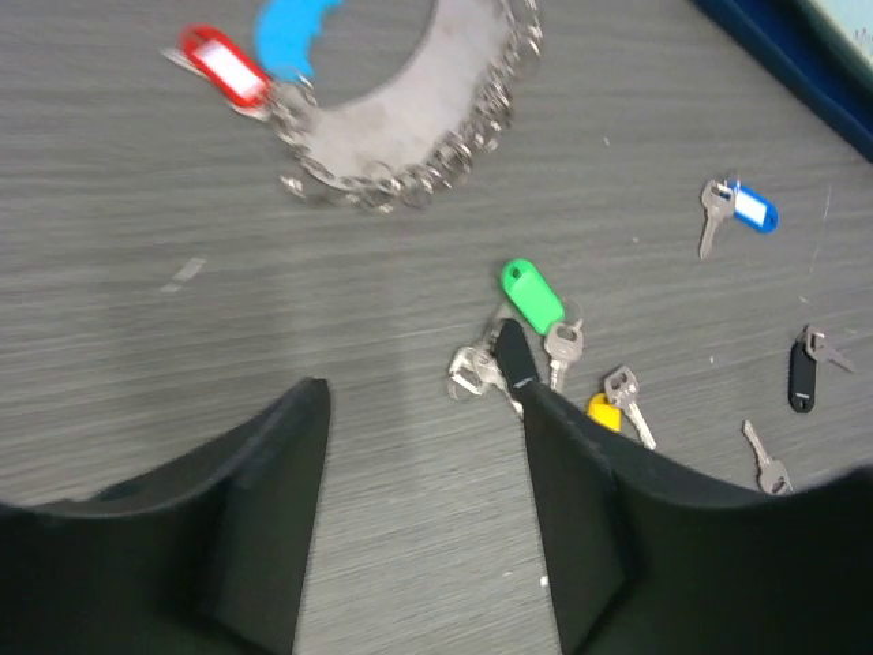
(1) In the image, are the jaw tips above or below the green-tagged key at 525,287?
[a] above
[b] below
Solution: b
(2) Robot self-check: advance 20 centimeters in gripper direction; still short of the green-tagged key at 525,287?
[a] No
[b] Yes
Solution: a
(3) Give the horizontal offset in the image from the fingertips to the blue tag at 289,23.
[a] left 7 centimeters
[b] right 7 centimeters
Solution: a
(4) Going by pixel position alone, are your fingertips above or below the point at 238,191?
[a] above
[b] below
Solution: b
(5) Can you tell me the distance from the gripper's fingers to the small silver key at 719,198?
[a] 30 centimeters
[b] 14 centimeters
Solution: a
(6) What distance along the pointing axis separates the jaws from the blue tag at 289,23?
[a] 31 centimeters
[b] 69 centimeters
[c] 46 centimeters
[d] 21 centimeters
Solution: d
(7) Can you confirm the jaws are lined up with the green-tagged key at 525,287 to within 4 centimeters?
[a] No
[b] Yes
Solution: a
